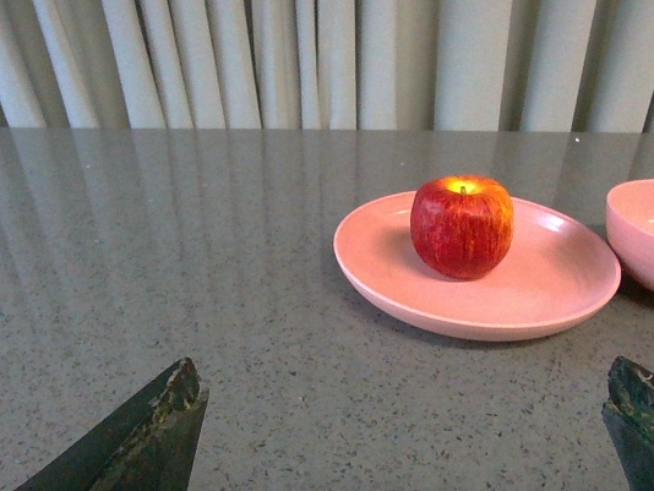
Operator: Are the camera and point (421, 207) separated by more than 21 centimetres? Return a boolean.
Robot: True
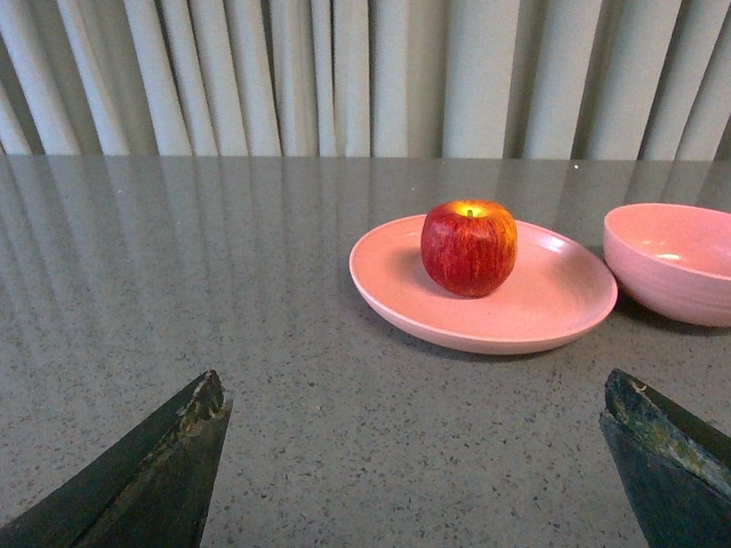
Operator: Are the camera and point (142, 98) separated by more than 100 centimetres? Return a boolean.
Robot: False
